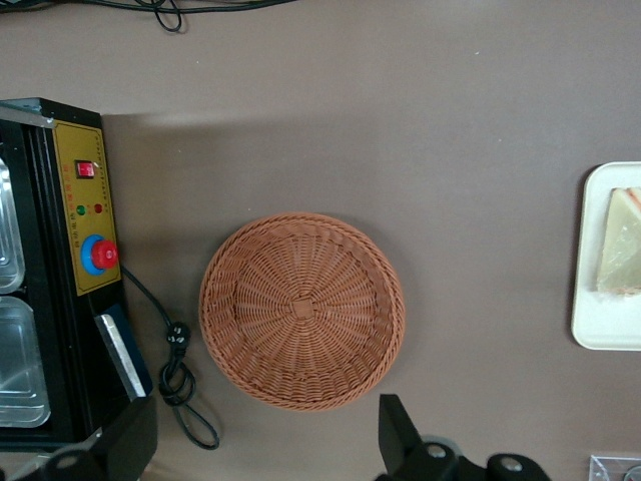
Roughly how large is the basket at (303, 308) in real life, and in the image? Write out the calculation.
Physical size ≈ 29.3 cm
Opposite edges: (200, 311), (404, 311)
Size in pixels = 404 - 200 = 204 px
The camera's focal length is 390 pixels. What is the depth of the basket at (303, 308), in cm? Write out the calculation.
Depth = focal length * physical size / size in pixels = 390 * 29.3 / 204 = 56.0 cm
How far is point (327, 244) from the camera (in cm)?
56.7
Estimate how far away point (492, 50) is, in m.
0.522
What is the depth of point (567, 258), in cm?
55.2
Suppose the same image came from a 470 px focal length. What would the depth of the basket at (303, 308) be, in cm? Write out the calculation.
Depth = focal length * physical size / size in pixels = 470 * 29.3 / 204 = 67.5 cm
